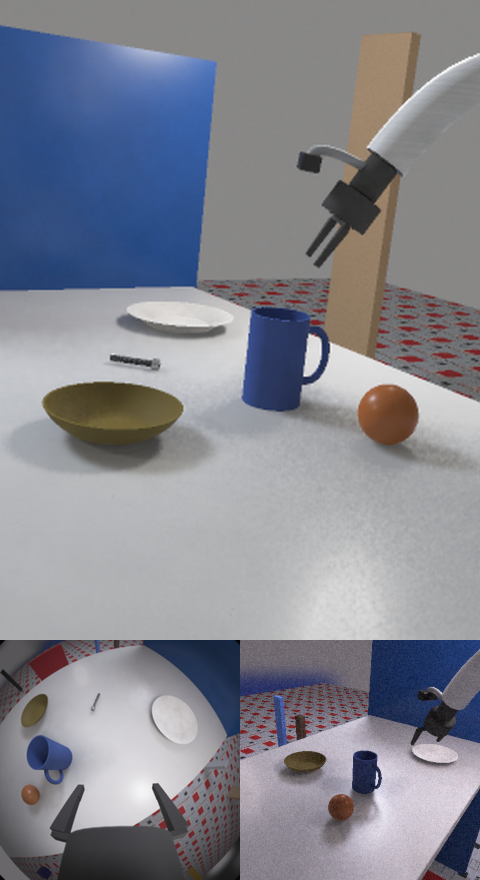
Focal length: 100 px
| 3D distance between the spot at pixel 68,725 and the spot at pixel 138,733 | 21 cm |
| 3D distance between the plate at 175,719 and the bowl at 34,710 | 53 cm |
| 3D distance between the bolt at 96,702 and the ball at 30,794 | 34 cm |
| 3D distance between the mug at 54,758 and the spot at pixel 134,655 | 59 cm |
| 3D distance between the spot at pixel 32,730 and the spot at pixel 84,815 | 36 cm |
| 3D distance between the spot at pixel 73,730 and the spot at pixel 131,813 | 30 cm |
